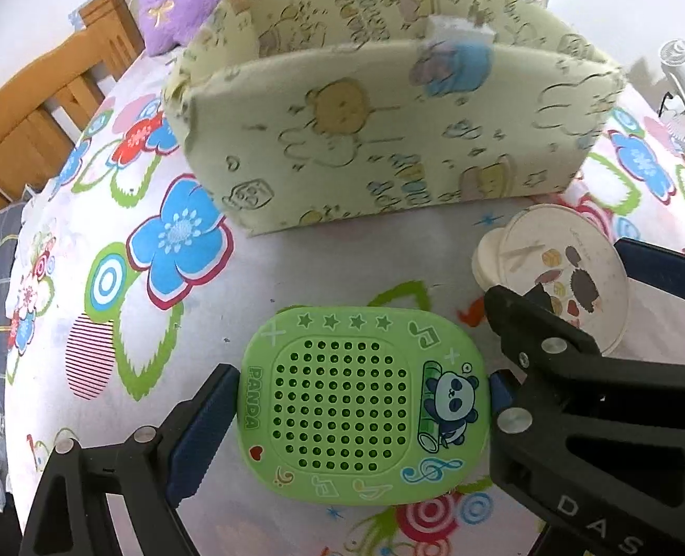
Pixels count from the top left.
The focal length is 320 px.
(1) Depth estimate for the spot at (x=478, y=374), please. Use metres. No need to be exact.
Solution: about 0.10 metres
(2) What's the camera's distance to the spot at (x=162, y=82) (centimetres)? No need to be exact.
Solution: about 28 centimetres
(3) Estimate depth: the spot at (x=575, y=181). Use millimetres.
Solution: about 170 millimetres
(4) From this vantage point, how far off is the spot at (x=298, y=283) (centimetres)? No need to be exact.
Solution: about 16 centimetres
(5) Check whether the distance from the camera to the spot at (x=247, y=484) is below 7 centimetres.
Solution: no
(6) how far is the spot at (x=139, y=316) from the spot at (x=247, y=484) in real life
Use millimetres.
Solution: about 113 millimetres
